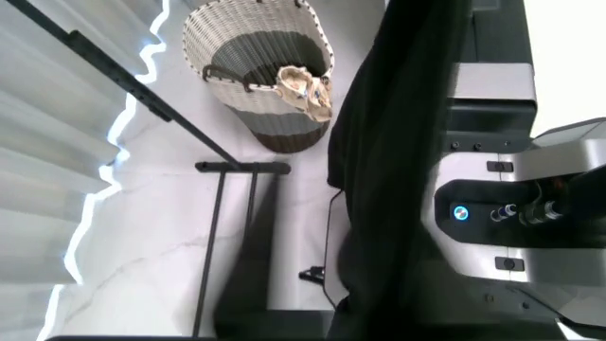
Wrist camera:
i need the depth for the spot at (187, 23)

The spot at (187, 23) sits about 95.9 cm away.

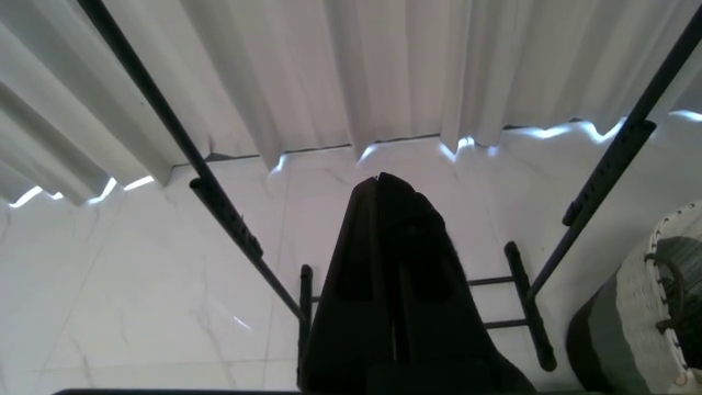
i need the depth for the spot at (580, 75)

The spot at (580, 75) sits about 129.9 cm away.

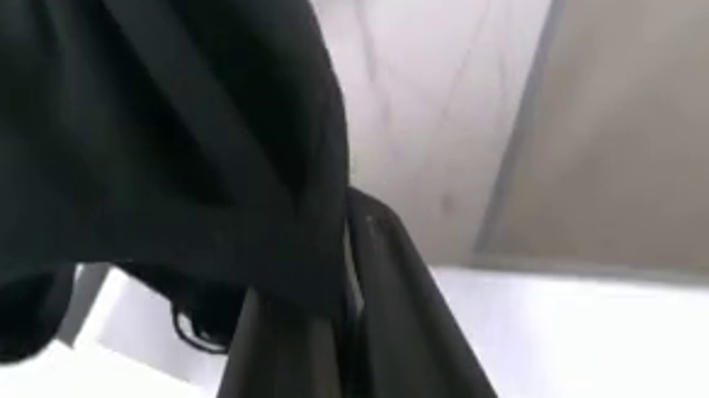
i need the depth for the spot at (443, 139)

The spot at (443, 139) sits about 126.0 cm away.

